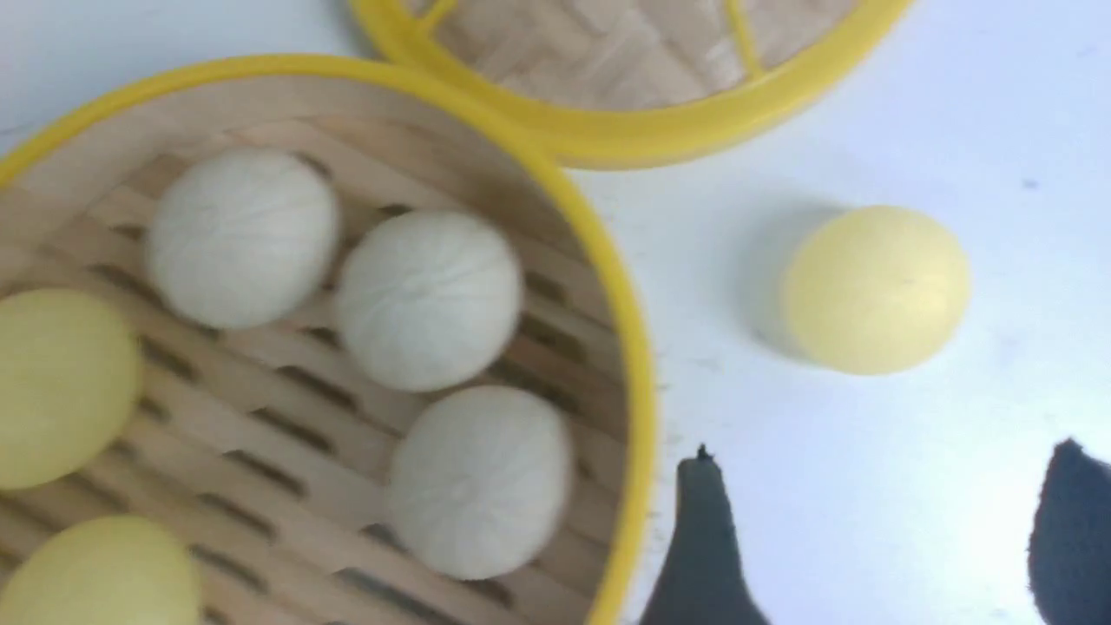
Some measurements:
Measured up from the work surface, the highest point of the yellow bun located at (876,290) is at 3.9 cm.
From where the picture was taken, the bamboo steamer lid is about 25.5 cm away.
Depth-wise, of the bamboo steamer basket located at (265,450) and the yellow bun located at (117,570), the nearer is the yellow bun.
